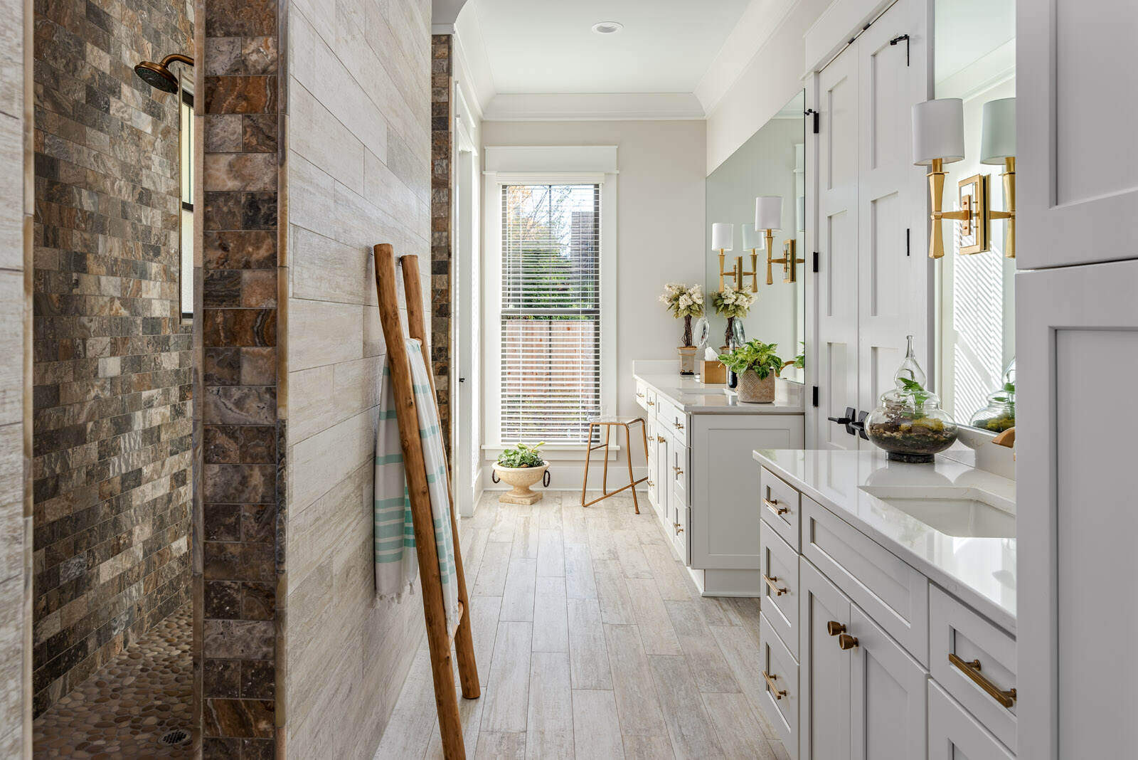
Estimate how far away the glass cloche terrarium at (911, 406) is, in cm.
194.9
